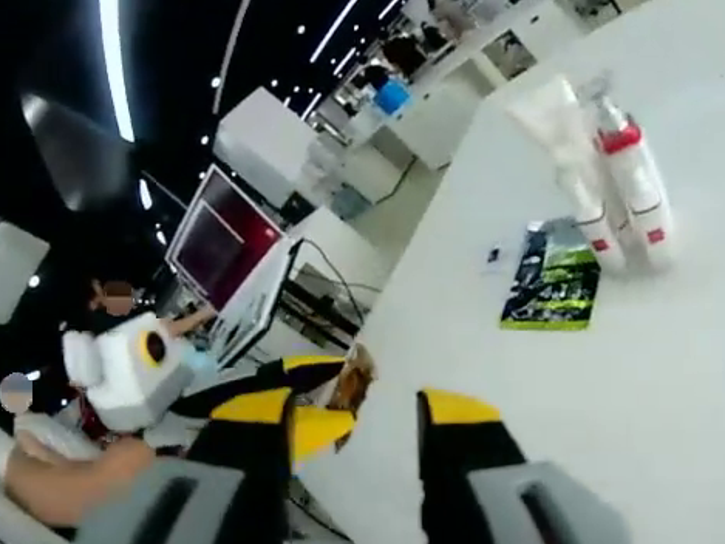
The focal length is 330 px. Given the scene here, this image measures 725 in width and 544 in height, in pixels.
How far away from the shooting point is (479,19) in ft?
10.328

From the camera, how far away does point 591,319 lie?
0.806 feet

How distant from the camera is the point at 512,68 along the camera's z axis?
3116 mm

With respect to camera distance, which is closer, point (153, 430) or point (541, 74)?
point (153, 430)

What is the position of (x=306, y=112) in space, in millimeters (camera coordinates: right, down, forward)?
(-899, -2602, 4766)

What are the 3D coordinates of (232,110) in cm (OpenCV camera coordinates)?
(-192.0, -237.0, 407.9)

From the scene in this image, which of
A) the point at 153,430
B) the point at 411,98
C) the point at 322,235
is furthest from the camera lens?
the point at 411,98

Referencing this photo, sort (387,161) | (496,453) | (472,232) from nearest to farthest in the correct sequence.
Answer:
(496,453) → (472,232) → (387,161)

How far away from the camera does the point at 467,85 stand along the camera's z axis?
7.711 ft

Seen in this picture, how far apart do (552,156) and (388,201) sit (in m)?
3.704

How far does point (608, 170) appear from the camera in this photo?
189 millimetres

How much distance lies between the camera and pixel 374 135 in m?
3.606

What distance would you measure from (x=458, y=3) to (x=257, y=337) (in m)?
5.502

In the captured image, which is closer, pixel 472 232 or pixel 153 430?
pixel 153 430

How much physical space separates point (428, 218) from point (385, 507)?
0.572 meters

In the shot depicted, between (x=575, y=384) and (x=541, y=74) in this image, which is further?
(x=541, y=74)

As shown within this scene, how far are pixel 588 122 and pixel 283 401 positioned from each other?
268 millimetres

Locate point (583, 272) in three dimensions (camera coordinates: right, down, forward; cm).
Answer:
(23.0, 0.5, 28.0)

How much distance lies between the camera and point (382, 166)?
378.1cm

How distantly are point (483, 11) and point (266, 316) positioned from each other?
184.08 inches

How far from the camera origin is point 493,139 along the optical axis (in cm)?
67.9

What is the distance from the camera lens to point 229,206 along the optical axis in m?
0.661

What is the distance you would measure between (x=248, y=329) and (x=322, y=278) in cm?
157.2
